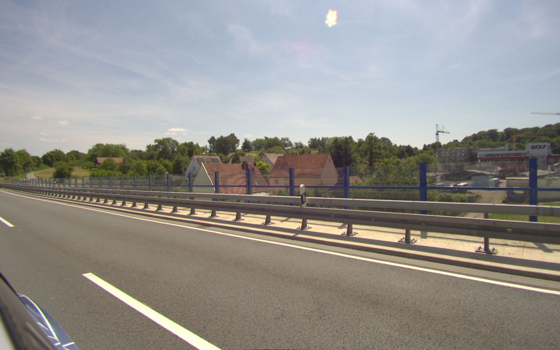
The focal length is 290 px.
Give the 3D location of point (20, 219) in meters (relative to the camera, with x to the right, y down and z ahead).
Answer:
(-10.35, 1.80, 11.82)

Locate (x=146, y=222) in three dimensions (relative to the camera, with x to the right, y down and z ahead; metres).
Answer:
(-4.76, 1.73, 10.74)

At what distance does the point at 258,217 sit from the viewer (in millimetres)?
9765

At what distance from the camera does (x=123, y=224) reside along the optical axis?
10.3m

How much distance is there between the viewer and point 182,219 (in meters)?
10.3

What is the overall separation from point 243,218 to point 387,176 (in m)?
30.3

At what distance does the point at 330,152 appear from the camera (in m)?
79.9

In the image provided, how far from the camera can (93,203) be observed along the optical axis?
60.2 ft

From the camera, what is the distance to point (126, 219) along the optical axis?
11.4 metres

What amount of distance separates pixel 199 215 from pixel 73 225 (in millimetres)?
4100

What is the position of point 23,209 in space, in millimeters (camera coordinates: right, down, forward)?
(-14085, 1943, 16261)

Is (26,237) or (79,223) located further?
(79,223)

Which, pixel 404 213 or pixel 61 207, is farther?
pixel 61 207

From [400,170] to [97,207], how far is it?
33.0 m

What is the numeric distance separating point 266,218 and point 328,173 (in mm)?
59836

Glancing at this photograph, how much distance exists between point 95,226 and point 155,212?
305cm

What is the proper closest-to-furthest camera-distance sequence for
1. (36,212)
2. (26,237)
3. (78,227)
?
(26,237)
(78,227)
(36,212)

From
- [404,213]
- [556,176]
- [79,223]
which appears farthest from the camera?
[556,176]

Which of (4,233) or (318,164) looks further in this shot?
(318,164)

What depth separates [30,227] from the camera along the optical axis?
32.0 ft

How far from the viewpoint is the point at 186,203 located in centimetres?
1099

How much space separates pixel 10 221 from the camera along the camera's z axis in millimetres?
11410

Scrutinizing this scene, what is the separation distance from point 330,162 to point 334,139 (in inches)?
517
